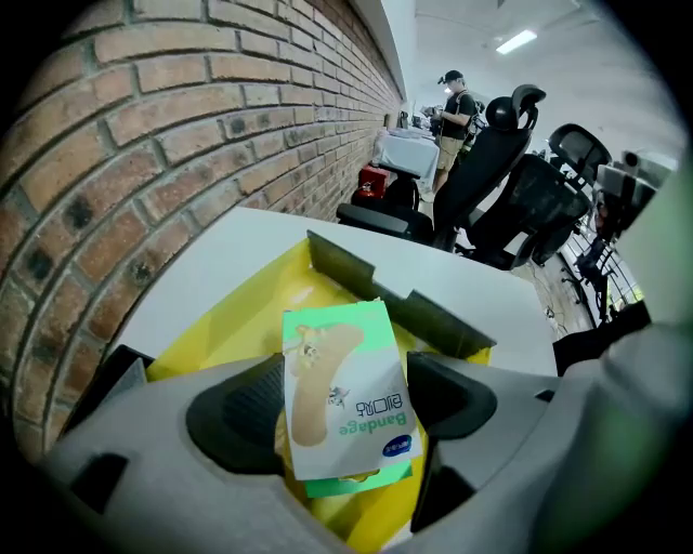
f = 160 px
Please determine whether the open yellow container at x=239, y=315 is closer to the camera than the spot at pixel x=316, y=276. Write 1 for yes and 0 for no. 1
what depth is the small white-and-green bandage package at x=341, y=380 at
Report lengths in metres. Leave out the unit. 0.081
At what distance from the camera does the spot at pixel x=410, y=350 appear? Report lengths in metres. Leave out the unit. 0.140
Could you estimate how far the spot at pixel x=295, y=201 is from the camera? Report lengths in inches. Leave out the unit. 19.6
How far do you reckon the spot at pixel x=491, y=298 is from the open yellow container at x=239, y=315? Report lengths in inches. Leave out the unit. 12.1
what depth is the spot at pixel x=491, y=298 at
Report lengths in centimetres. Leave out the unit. 18.4
